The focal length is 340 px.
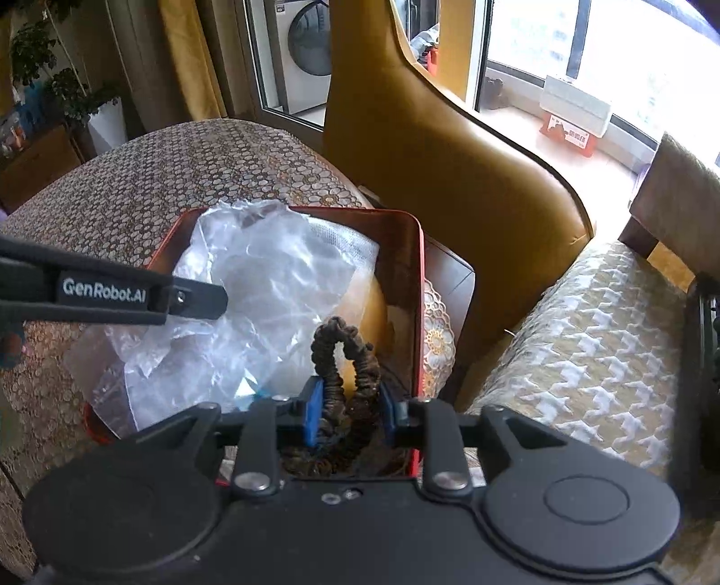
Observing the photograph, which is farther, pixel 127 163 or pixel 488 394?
pixel 127 163

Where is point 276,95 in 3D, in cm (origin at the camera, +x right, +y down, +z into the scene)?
(-38.1, -103.3, 137.8)

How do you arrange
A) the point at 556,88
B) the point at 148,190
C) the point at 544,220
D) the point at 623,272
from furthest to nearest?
1. the point at 556,88
2. the point at 544,220
3. the point at 148,190
4. the point at 623,272

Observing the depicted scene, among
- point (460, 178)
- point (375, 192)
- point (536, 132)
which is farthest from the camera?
point (536, 132)

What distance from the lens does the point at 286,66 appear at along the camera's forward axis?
1.331m

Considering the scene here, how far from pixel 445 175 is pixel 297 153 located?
259 mm

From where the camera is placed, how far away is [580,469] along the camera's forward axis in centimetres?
5.6

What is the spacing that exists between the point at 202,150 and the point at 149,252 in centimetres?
21.1

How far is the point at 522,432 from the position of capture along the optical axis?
82 millimetres

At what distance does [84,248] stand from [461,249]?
0.577m

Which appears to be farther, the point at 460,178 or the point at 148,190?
the point at 460,178

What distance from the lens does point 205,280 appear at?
0.158m

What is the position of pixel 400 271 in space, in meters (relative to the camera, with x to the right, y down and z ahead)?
(0.032, -0.024, 0.229)

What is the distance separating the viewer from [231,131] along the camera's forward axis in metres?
0.440

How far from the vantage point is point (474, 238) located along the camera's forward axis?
52.1 cm

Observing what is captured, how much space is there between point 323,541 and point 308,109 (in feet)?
6.297

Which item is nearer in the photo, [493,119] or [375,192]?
[375,192]

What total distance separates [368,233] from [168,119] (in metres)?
1.730

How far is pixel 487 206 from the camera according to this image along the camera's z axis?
18.81 inches

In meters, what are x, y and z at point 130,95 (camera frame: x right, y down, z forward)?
(-1.177, -1.108, 1.198)

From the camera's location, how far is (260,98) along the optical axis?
4.262 ft

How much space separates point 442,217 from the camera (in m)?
0.559

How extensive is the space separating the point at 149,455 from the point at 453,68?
2.783ft
